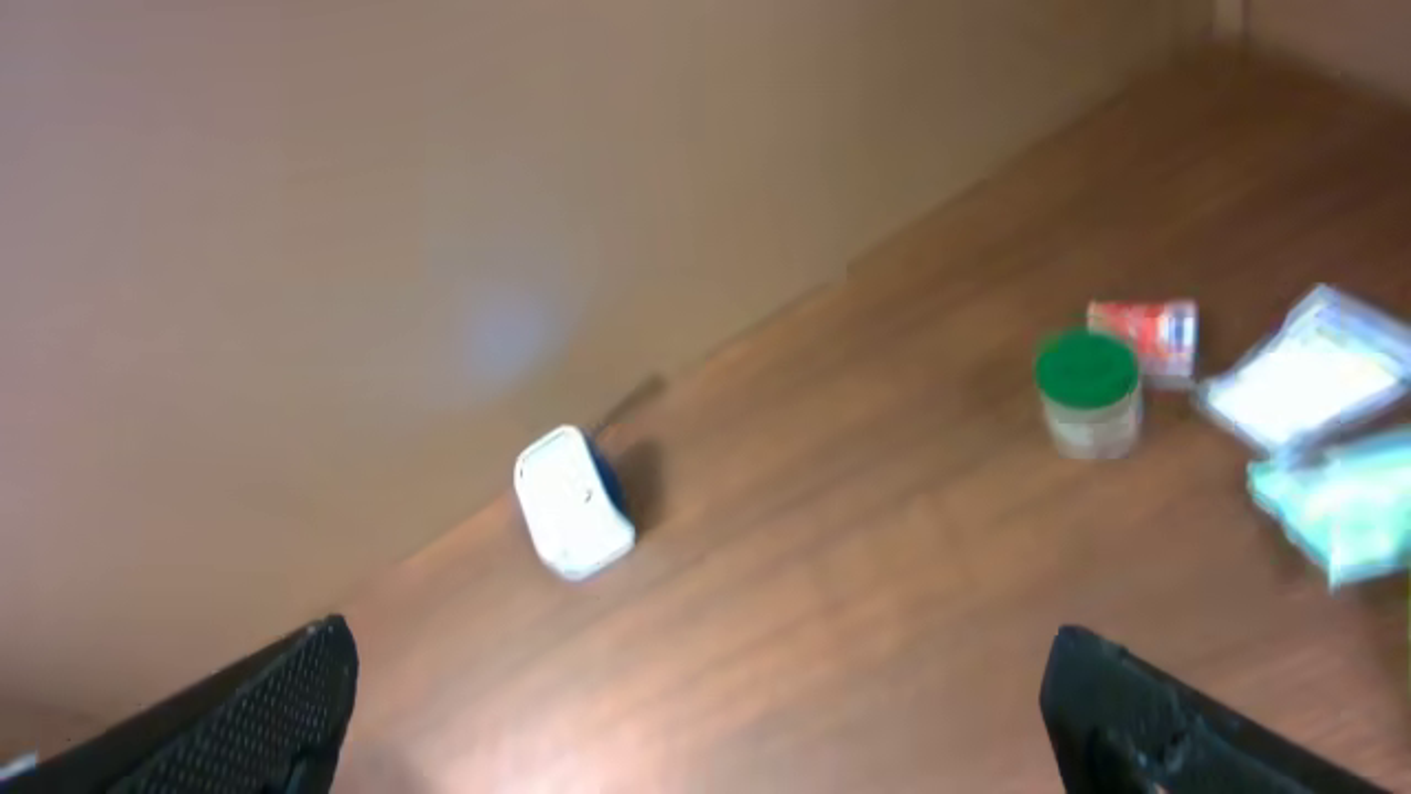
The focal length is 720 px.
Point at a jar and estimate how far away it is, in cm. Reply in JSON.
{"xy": [1083, 395], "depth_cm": 49.7}
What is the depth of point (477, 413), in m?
0.786
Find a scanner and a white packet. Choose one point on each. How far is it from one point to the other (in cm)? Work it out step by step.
Scanner: at (578, 506), depth ≈ 71.6 cm
White packet: at (1306, 378), depth ≈ 48.2 cm
Gap across the image ≈ 54.7 cm
Depth gap = 71.6 - 48.2 = 23.4 cm
Distance = sqrt(gap across the image^2 + depth gap^2) = sqrt(54.7^2 + 23.4^2) = 59.5 cm
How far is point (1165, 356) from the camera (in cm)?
54.8
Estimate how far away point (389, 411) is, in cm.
74.9
